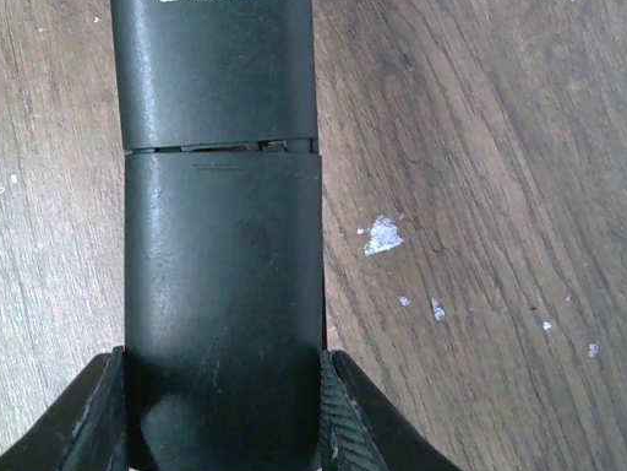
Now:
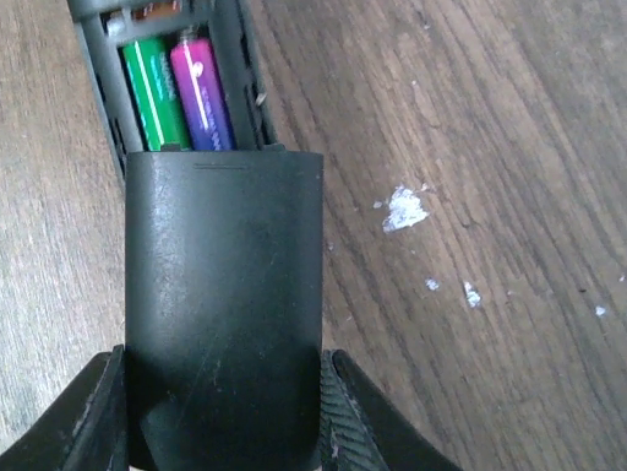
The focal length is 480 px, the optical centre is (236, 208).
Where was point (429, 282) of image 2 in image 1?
[401, 299]
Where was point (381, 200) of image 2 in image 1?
[363, 227]
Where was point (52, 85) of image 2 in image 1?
[78, 120]
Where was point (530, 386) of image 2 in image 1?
[483, 388]
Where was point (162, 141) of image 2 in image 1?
moved
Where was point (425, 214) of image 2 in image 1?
[401, 239]
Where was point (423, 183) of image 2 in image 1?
[400, 212]
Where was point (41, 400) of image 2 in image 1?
hidden
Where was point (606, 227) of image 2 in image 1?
[558, 253]
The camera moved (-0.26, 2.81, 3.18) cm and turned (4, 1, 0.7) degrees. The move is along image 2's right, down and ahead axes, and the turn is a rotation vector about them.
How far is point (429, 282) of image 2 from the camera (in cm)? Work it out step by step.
Same point in image 1: (401, 299)
Lens distortion: small
Without the rotation = (401, 299) rotated by (-4, -1, -0.7) degrees = (396, 332)
Parallax in y = 332 - 282 = 50 px
Pixels from centre = 332 - 208 = 124 px
Depth = (focal length * move down - pixels from centre * move ahead) / parallax = (480 * 2.81 - 124 * 3.18) / 50 = (1348.8 - 394.32) / 50 = 954.48 / 50 = 19.1 cm
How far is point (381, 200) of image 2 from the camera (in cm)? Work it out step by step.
Same point in image 1: (363, 227)
Lens distortion: small
Without the rotation = (363, 227) rotated by (-4, -1, -0.7) degrees = (355, 259)
Parallax in y = 259 - 200 = 59 px
Pixels from centre = 259 - 208 = 51 px
Depth = (focal length * move down - pixels from centre * move ahead) / parallax = (480 * 2.81 - 51 * 3.18) / 59 = (1348.8 - 162.18) / 59 = 1186.62 / 59 = 20.1 cm
